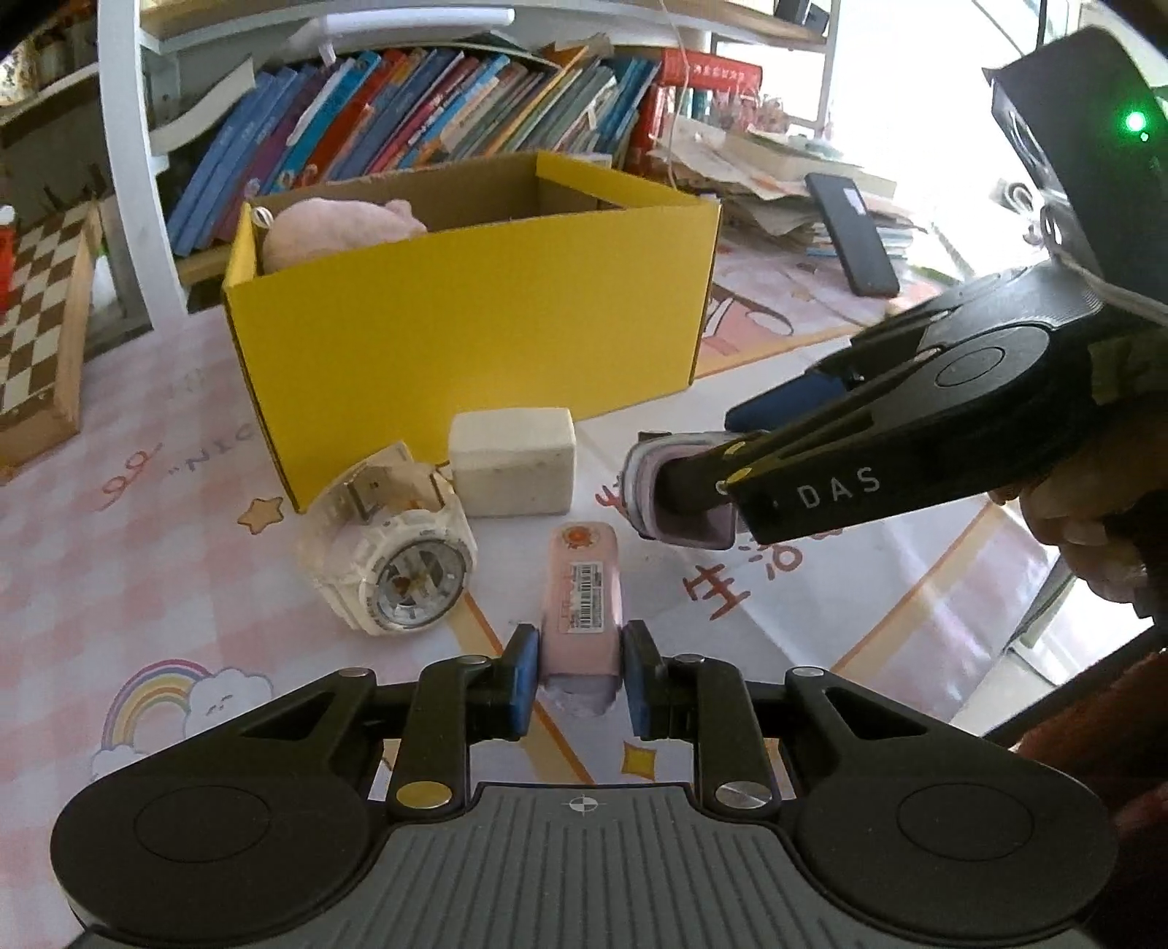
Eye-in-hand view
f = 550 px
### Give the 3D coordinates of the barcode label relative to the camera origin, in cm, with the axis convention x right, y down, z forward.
(0.0, 3.0, 15.0)

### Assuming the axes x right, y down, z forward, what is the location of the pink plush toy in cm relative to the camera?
(-14.7, -16.3, 26.8)

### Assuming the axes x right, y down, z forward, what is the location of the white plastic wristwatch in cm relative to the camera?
(-6.3, 1.8, 17.5)

